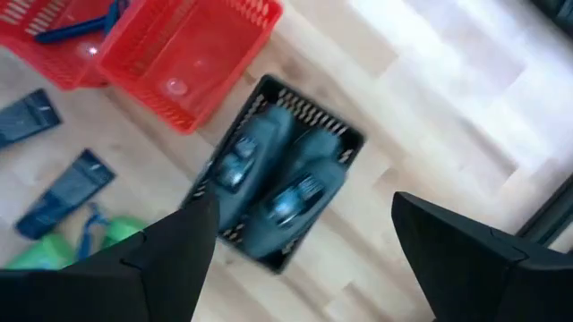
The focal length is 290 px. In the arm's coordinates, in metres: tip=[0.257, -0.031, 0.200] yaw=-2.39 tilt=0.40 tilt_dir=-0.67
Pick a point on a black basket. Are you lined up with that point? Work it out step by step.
Black basket: pixel (271, 93)
Where the gripper would land: (307, 187)
Offset right in the picture ≈ -0.035 m
Offset up in the picture ≈ 0.089 m
Picture right, in the arm's axes = (cos(yaw), sin(yaw)) = (cos(-2.39), sin(-2.39)) = (-0.731, -0.683)
Picture up, in the arm's axes = (-sin(yaw), cos(yaw)) = (0.683, -0.731)
Move = offset right × picture right + offset up × picture up = -0.035 × (-0.731, -0.683) + 0.089 × (0.683, -0.731) = (0.086, -0.041) m
New position = tip + move = (0.257, -0.031) + (0.086, -0.041) = (0.343, -0.072) m
Distance to move = √(0.086² + (-0.041)²) = 0.095 m
Lined up (within 0.02 m)? 0.095 ≥ 0.02, so no
